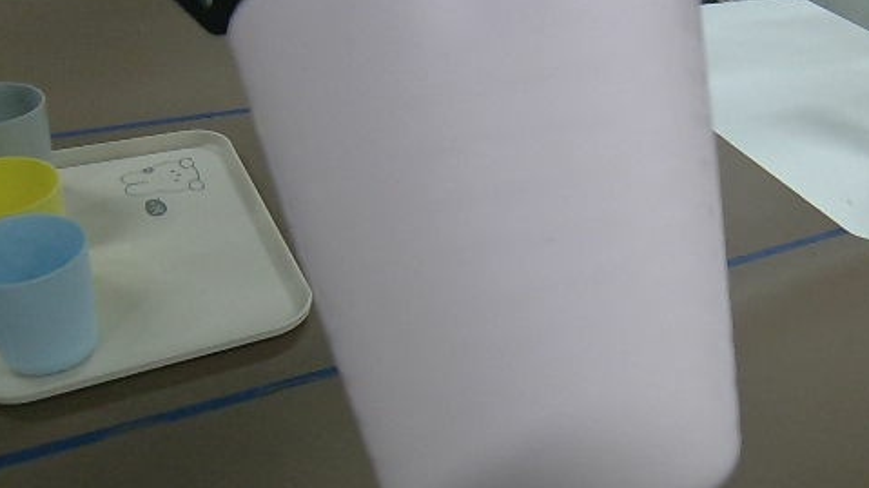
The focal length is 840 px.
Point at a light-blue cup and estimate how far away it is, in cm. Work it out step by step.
Pixel: (26, 262)
Opposite edges: (19, 217), (39, 374)
Apparent size = √((39 − 19)² + (374 − 217)²) = 158 px
Real size ≈ 10.1 cm
Distance = focal length × real size / apparent size = 840 × 10.1 / 158 = 53.7 cm
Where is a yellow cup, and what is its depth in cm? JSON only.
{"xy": [2, 187], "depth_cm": 59.4}
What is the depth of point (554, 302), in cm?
13.9
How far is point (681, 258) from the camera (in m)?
0.150
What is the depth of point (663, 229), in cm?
14.7
